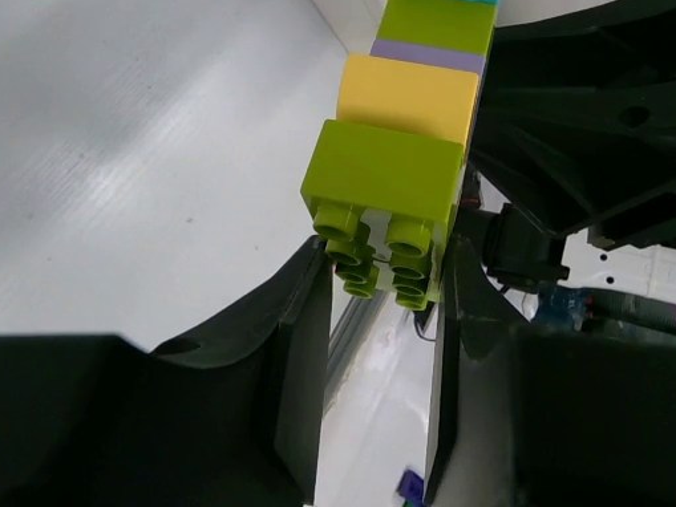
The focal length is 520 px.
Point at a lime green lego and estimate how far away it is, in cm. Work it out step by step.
Position in the image: (420, 19)
Edge pixels: (383, 12), (491, 30)
Span in pixels = √((491 − 383)² + (30 − 12)²) = 109 px
True span ≈ 3.1 cm
Distance from the camera = focal length × true span ÷ span in pixels = 520 × 3.1 ÷ 109 = 14.8 cm
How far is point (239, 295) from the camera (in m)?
0.35
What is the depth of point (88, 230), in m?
0.25
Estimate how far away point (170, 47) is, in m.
0.28
